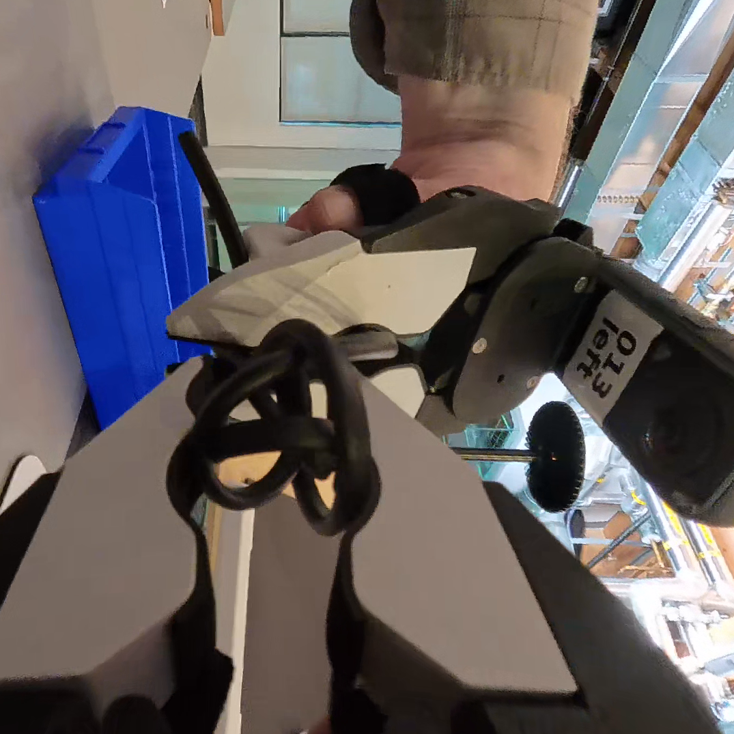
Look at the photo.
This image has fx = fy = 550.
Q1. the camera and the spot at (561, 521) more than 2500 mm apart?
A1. yes

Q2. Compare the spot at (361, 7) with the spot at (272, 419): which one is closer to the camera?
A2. the spot at (272, 419)

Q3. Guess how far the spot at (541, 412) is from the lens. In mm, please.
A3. 2212 mm

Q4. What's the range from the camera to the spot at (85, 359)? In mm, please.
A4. 505 mm

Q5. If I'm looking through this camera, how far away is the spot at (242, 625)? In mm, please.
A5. 349 mm

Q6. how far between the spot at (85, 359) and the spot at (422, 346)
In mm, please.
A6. 418 mm

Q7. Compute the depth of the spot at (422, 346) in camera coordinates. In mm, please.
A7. 211 mm

